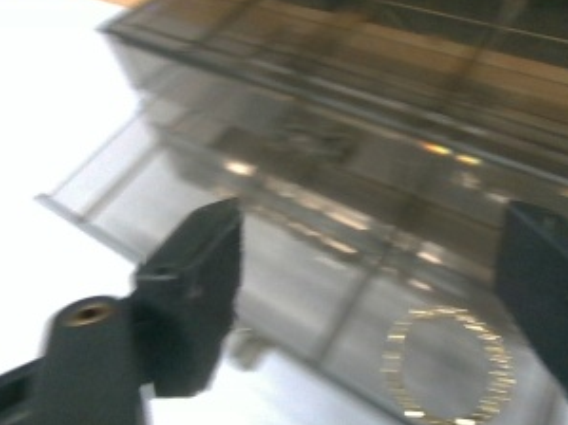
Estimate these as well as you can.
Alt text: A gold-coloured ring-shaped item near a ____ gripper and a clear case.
Along the viewing direction, how far away is the spot at (555,395)? (Unit: mm) Answer in JSON. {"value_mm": 167}
I want to know how far the spot at (352,137) is from the camera. (Unit: mm) Answer in JSON. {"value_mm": 153}
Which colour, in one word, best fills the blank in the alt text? Black
Estimate how far from the lens the spot at (464,160) is. (Unit: mm) Answer in JSON. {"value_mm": 132}
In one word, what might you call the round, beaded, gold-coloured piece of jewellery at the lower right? Bracelet
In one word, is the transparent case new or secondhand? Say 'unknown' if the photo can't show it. Unknown
Depth to the point seen at (306,264), please. (Unit: mm) Answer in JSON. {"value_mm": 226}
